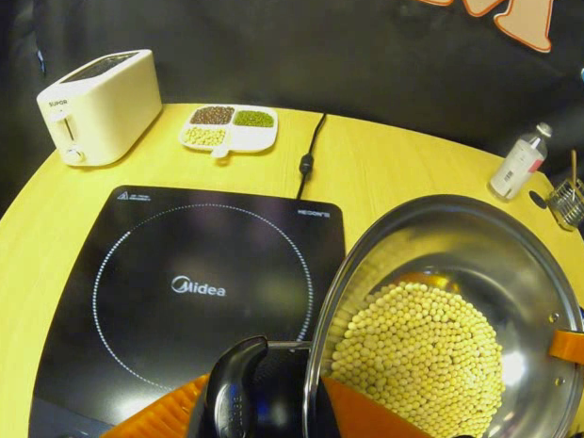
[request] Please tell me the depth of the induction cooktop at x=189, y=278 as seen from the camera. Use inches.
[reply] approx. 9.7 in
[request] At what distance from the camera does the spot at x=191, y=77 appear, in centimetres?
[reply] approx. 49.0 cm
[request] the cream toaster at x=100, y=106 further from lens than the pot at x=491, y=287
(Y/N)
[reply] Y
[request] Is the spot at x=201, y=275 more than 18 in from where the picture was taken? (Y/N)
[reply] N
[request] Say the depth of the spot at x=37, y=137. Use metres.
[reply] approx. 0.482 m
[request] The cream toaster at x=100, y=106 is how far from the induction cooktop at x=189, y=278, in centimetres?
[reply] approx. 30.3 cm
